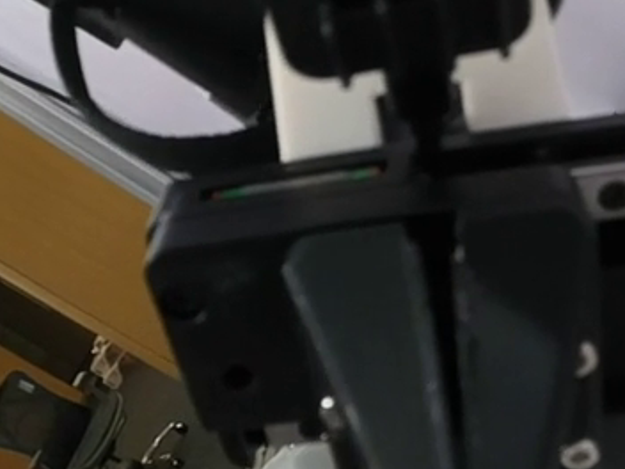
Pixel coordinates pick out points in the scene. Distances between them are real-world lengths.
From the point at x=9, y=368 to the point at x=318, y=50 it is 217.5 inches.
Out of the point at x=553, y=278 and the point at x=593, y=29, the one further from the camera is the point at x=593, y=29.
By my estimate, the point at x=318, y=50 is 4.7 inches from the camera.
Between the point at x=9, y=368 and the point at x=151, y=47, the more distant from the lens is the point at x=9, y=368.
